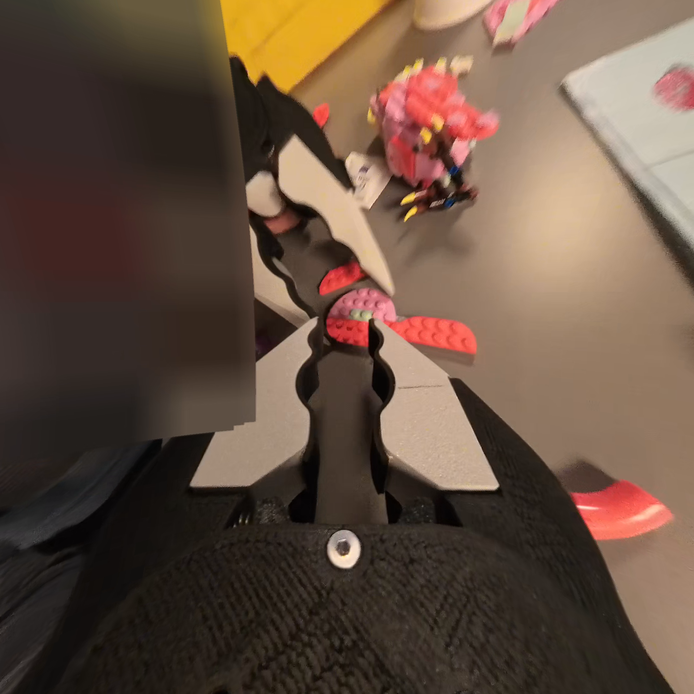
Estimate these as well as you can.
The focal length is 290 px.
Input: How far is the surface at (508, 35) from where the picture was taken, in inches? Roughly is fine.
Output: 9 inches
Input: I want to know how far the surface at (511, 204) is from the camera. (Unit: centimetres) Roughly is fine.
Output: 18 centimetres
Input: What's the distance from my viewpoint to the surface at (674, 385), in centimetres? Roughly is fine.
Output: 12 centimetres
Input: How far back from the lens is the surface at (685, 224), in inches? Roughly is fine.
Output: 5 inches
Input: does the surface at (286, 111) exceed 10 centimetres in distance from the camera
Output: Yes
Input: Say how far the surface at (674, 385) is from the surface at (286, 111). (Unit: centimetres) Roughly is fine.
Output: 23 centimetres
